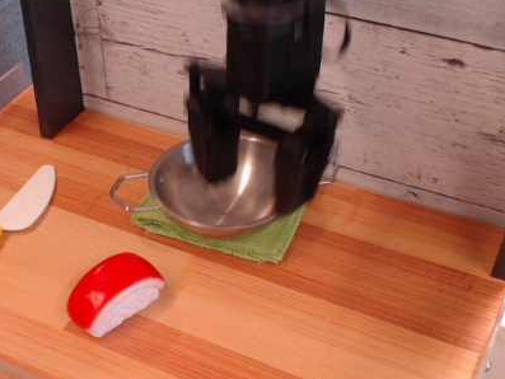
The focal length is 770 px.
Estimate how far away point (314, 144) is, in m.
0.390
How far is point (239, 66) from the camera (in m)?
0.392
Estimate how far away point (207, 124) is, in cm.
42.7
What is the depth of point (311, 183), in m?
0.425
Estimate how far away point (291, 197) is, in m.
0.408
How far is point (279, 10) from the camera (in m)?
0.360
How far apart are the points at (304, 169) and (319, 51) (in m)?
0.065
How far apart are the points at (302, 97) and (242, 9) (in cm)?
5.4
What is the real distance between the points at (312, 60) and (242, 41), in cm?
4.4
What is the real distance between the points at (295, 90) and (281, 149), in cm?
3.1
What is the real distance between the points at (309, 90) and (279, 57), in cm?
2.5
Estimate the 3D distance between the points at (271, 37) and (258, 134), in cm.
5.8
